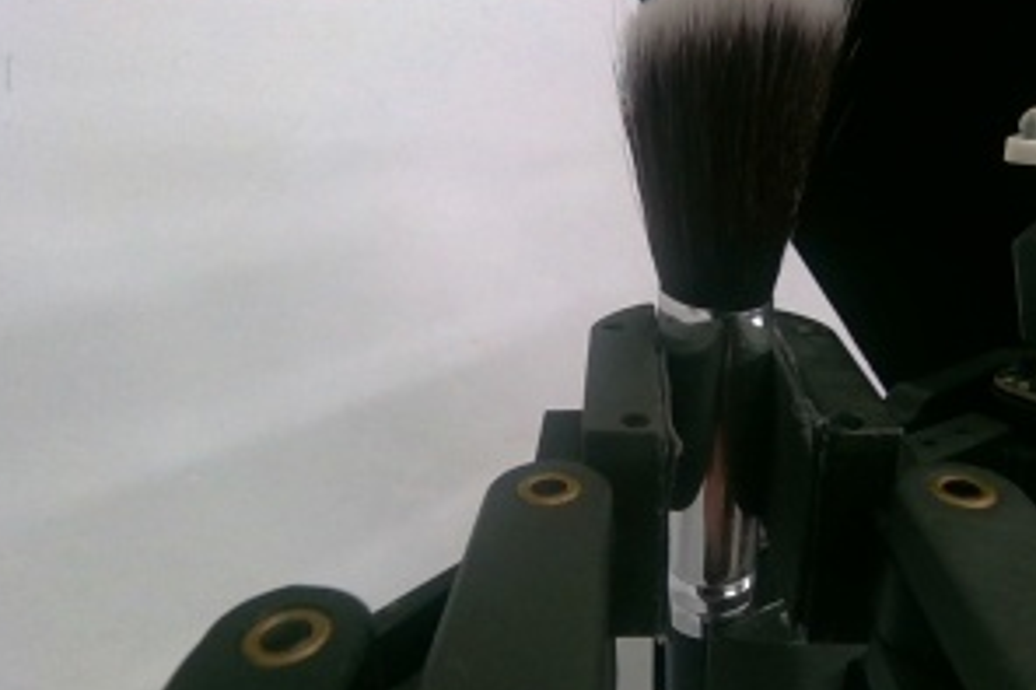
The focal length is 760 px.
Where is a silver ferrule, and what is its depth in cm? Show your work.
Pixel: (715, 341)
Edges: (715, 313), (715, 621)
Span in pixels = 621 − 313 = 308 px
True span ≈ 3.8 cm
Distance = focal length × true span / span in pixels = 760 × 3.8 / 308 = 9.4 cm
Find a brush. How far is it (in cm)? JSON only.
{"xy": [736, 33], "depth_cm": 8.2}
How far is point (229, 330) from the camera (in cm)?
18.0
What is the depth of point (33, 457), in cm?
13.9
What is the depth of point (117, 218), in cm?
17.2
